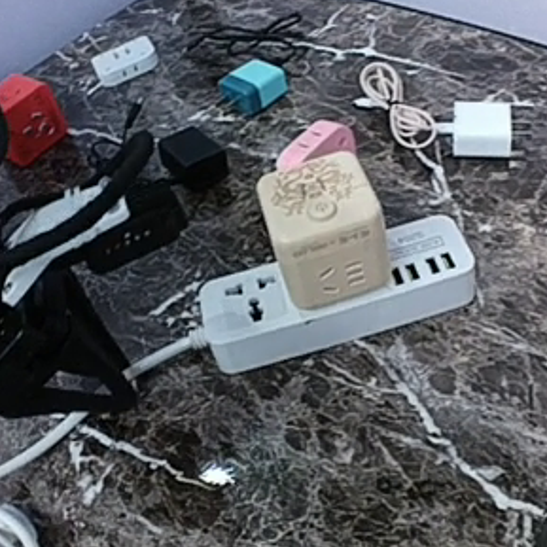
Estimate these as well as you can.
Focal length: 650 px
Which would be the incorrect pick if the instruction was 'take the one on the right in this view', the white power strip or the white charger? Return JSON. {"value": "the white power strip"}
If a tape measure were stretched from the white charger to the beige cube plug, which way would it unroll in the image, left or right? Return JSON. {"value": "left"}
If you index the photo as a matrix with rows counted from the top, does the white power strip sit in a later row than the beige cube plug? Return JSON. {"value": "yes"}
